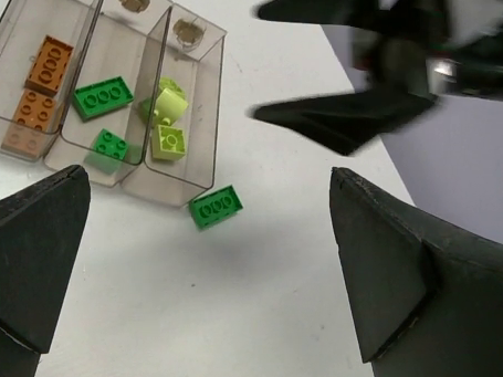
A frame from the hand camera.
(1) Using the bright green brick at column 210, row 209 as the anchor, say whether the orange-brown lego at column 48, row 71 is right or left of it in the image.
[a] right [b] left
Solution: b
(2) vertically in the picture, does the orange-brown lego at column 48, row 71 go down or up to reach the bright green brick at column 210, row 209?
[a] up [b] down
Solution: b
